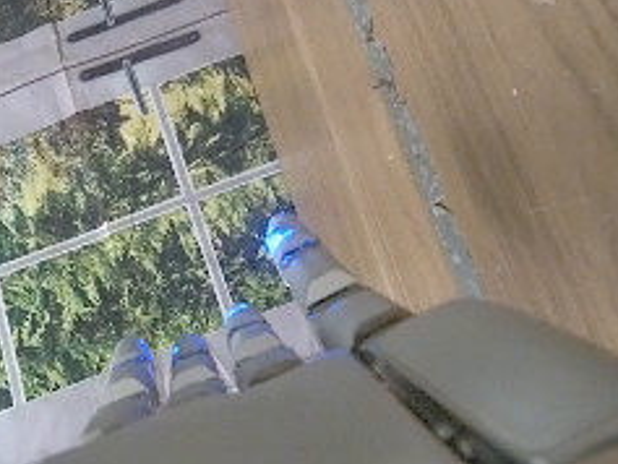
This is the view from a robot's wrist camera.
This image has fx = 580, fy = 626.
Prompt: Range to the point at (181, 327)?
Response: Close to 49.9 cm.

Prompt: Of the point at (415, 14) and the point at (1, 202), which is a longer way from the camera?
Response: The point at (1, 202) is farther.

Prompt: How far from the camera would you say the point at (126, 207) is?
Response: 52.1 cm from the camera.

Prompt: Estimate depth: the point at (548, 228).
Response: 21.0 cm or so.

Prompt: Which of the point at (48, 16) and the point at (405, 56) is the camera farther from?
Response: That's the point at (48, 16).

